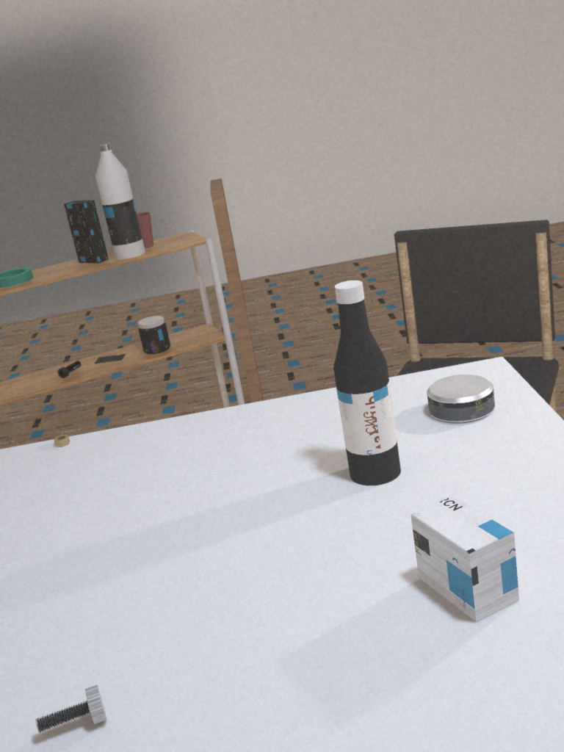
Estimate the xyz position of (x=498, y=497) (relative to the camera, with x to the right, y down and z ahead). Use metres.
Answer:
(0.230, 0.129, 0.917)

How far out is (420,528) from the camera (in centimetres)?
77.4

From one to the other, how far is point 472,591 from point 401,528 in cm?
17.3

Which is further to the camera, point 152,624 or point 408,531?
point 408,531

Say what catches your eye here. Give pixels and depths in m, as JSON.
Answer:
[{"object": "can", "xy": [460, 399], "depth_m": 1.082}, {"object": "nut", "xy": [62, 440], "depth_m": 1.234}]

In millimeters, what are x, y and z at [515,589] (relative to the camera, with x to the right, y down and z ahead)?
(202, 185, 749)

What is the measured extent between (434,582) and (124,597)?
0.31 meters

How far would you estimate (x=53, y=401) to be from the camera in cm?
410.3

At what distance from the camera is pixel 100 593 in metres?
0.88

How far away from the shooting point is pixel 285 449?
3.644 feet

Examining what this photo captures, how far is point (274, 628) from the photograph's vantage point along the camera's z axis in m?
0.78

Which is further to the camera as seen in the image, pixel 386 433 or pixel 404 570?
pixel 386 433

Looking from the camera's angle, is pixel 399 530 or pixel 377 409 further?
pixel 377 409

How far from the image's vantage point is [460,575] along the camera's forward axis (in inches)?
28.95

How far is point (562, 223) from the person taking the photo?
5.62 m

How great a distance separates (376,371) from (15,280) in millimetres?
1651

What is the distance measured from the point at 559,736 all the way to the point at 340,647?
196 mm

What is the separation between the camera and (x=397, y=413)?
45.41 inches
